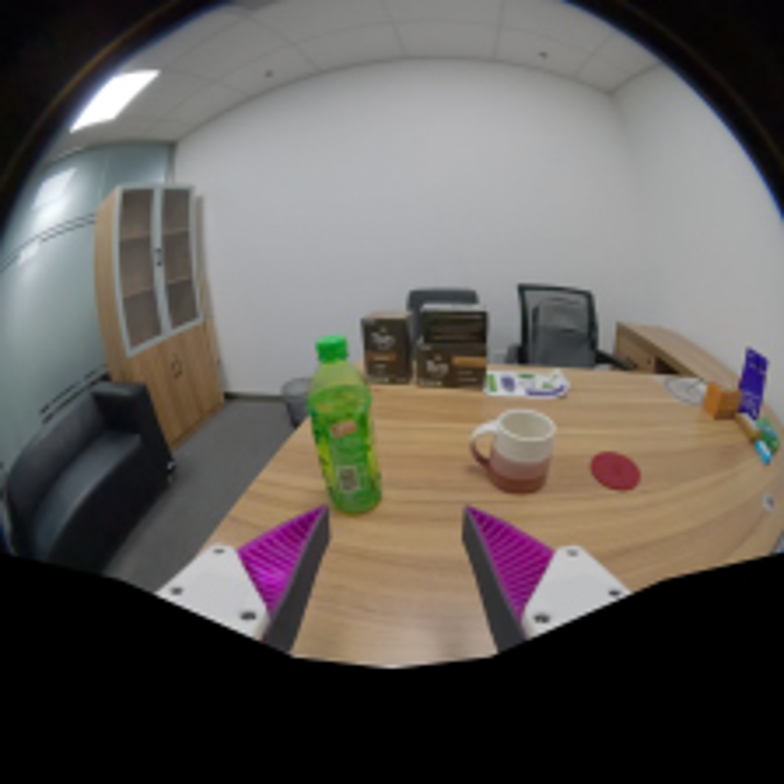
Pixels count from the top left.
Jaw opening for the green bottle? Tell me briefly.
It measures about 5.4 cm.
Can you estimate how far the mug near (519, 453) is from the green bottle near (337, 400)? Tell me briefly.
Just about 20.4 cm.
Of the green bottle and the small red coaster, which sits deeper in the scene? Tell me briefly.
The small red coaster lies farther out.
